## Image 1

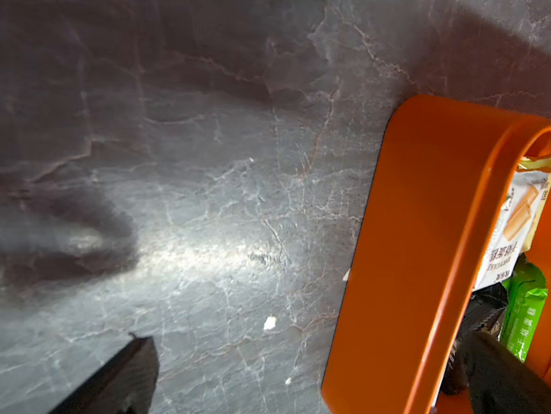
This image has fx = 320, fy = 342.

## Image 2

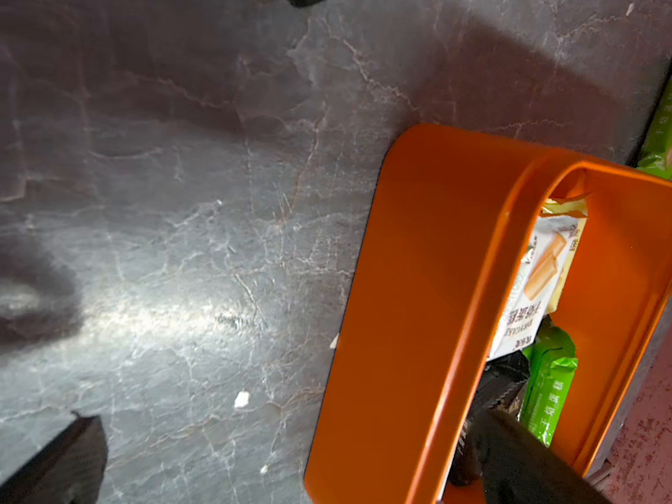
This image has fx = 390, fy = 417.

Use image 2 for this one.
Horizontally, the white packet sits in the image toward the right.
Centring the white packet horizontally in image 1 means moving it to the left.
